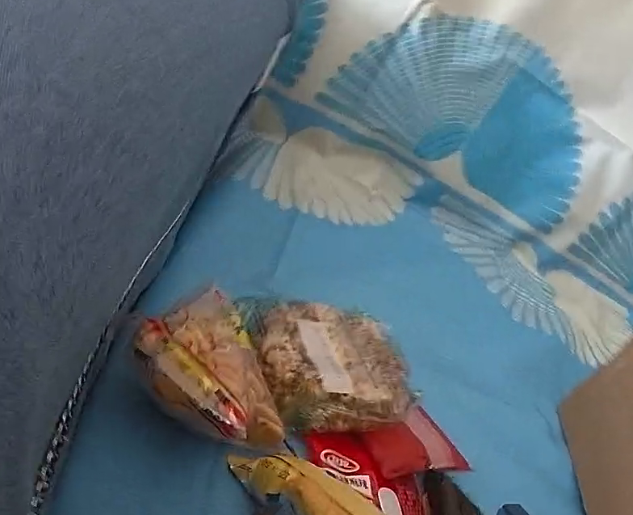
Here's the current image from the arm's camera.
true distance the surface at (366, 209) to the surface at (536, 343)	18cm
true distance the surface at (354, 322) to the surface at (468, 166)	29cm
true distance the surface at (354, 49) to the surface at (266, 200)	17cm
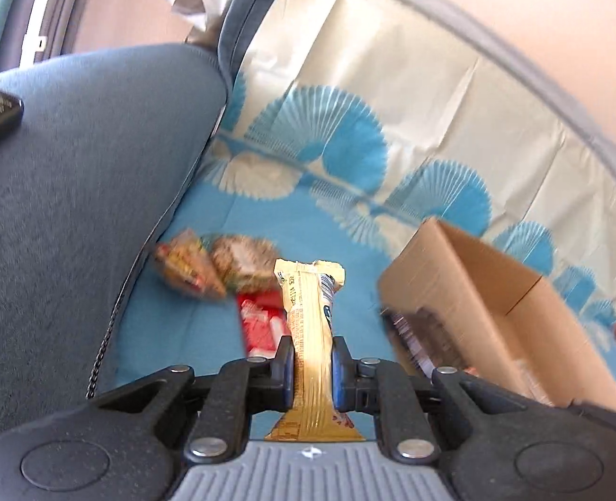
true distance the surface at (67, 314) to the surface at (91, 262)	3cm
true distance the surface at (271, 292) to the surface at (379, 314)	15cm
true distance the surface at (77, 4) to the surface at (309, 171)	72cm
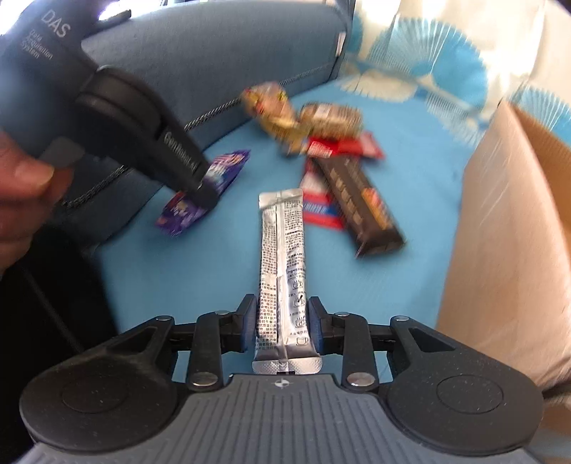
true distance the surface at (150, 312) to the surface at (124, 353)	12cm
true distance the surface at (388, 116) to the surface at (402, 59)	19cm
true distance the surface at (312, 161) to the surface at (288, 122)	6cm
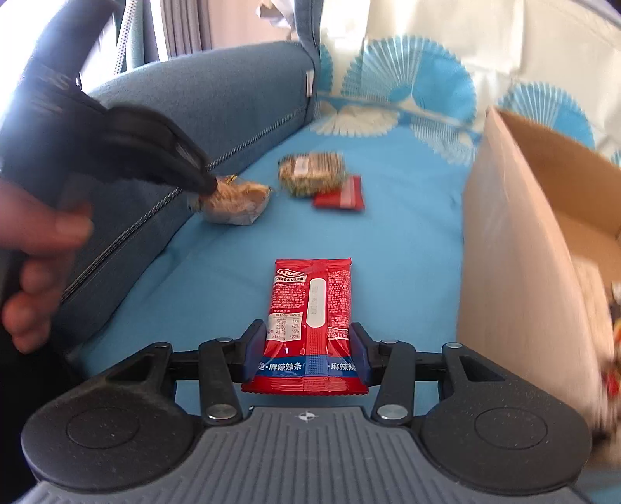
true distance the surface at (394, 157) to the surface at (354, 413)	41cm
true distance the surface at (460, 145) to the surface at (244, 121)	38cm
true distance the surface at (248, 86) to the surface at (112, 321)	33cm
